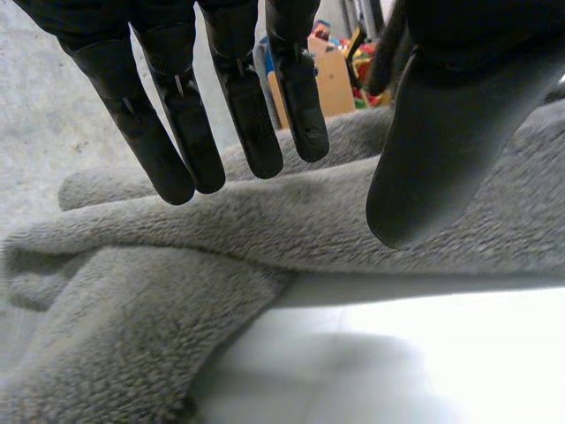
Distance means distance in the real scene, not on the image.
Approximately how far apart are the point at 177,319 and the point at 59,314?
70 mm

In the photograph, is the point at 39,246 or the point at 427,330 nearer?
the point at 427,330

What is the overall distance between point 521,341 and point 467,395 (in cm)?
3.0

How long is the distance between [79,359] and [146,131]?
0.081 metres

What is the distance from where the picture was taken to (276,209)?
160 millimetres

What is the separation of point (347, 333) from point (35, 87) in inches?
26.02

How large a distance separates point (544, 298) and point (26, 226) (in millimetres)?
296

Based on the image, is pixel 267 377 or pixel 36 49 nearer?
pixel 267 377

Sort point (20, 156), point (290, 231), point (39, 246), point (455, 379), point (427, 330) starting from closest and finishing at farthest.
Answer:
point (455, 379)
point (427, 330)
point (290, 231)
point (39, 246)
point (20, 156)

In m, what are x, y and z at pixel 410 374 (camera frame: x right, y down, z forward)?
(0.043, 0.055, 0.118)

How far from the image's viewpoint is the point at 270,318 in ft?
0.513

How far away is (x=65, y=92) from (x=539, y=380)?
0.738 metres

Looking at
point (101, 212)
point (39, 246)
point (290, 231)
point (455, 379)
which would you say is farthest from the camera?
point (39, 246)

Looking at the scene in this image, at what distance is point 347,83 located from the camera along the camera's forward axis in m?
1.194

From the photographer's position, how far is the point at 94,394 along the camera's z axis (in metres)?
0.104

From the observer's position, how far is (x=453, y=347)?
0.123 metres

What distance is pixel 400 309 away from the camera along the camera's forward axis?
0.146 m

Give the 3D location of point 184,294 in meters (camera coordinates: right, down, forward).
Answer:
(-0.041, 0.033, 0.144)

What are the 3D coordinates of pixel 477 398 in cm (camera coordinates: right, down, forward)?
(5.9, 5.6, 10.5)

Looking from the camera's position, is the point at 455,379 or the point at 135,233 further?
the point at 135,233

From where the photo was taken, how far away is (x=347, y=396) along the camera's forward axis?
116 millimetres

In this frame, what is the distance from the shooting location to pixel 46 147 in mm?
573

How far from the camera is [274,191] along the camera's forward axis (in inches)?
6.43
